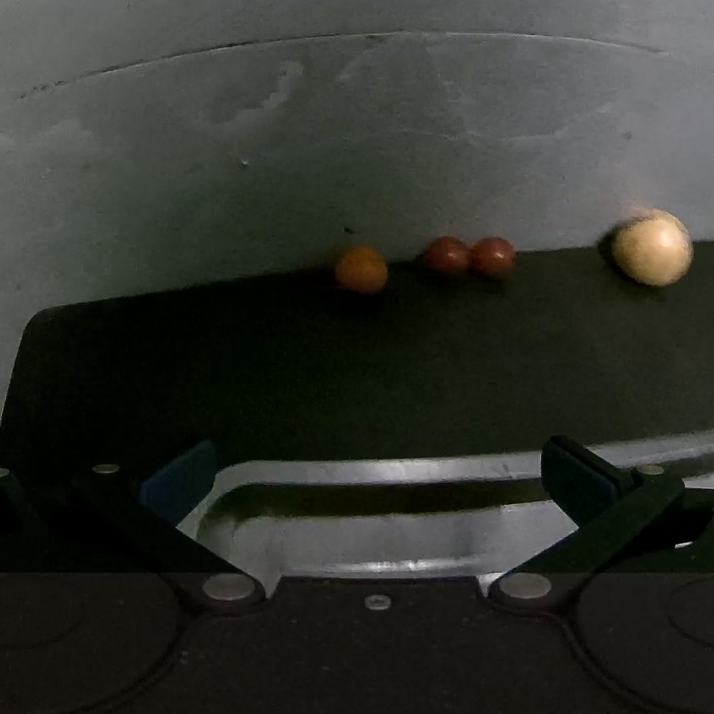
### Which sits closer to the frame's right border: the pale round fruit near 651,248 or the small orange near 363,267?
the pale round fruit

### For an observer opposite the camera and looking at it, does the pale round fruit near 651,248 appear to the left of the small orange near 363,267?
yes

